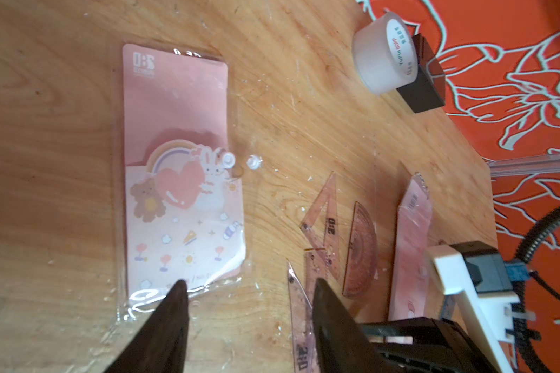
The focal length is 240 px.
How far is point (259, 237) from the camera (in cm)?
20.6
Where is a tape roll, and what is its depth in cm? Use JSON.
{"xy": [384, 52], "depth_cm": 31.0}
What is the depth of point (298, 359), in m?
0.207
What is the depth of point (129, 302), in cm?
14.5
